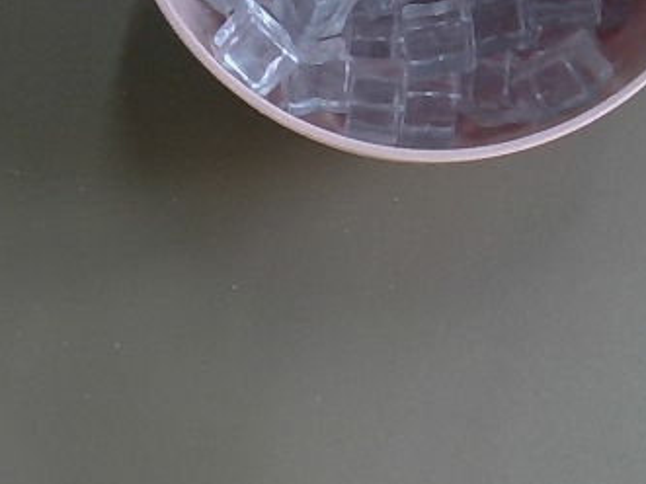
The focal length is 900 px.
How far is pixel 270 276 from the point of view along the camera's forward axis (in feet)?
1.235

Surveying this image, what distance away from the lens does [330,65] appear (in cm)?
33.4

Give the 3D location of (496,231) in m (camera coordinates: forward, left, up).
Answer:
(0.380, -0.072, 0.004)

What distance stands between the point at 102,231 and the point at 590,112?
20.0cm

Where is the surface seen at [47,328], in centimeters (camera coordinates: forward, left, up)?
(37.3, 11.5, -3.6)

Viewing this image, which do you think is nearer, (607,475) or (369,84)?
(369,84)

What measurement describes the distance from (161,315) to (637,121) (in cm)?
21.4

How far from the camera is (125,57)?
0.386 m

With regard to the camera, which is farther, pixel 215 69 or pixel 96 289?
pixel 96 289

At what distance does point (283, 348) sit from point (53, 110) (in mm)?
139

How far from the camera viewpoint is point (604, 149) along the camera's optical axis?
0.384 meters

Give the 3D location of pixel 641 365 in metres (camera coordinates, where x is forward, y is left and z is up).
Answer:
(0.374, -0.131, -0.051)

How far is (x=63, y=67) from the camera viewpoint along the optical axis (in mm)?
385

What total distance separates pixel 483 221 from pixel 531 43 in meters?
0.082

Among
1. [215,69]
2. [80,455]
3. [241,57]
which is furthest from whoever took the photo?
[80,455]

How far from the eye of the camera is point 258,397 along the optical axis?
1.216ft

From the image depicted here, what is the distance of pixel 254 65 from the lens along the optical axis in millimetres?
321

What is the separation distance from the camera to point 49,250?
14.82 inches

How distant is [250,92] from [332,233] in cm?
10.2

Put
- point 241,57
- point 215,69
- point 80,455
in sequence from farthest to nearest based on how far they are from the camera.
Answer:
point 80,455, point 241,57, point 215,69

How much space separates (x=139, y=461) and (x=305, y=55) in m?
0.176

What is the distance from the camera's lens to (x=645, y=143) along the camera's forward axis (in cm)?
38.5
